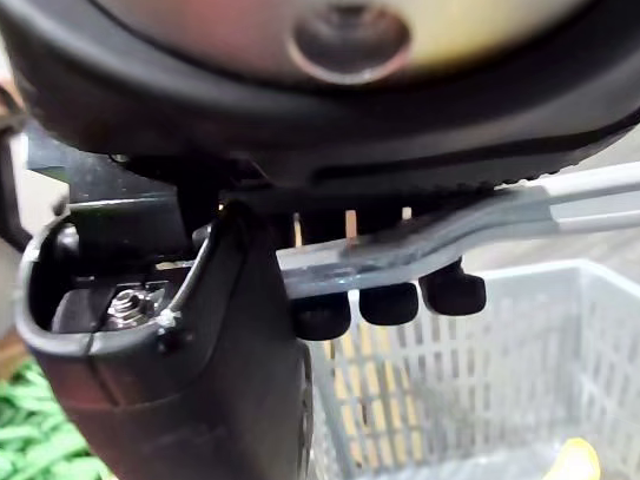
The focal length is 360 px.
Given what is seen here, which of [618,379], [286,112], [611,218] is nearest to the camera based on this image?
[286,112]

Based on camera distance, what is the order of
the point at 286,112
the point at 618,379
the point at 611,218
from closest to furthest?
the point at 286,112 < the point at 611,218 < the point at 618,379

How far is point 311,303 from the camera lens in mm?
103

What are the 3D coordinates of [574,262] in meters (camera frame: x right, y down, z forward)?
(0.197, 0.018, 0.279)

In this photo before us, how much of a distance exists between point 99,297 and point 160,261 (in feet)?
0.038

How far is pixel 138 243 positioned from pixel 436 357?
0.930 feet

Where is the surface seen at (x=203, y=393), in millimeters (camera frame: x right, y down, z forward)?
(-19, 25, 58)

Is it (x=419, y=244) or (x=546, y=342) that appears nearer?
(x=419, y=244)

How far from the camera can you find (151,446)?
0.060 metres

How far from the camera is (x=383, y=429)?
1.024 feet

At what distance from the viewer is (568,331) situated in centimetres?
29.5

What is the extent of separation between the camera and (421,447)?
31.8cm

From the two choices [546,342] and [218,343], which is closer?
[218,343]

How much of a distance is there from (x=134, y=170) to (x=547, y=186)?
0.328 feet

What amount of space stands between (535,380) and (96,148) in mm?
359

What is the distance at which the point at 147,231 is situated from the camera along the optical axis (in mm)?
63

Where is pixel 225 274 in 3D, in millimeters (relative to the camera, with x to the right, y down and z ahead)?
(-17, 6, 65)

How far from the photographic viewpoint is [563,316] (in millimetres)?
290

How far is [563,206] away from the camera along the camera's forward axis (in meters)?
0.096

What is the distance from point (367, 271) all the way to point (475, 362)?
250 mm

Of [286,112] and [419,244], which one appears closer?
[286,112]

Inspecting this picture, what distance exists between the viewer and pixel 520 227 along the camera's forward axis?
9.9 centimetres

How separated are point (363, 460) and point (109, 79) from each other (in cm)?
35.7
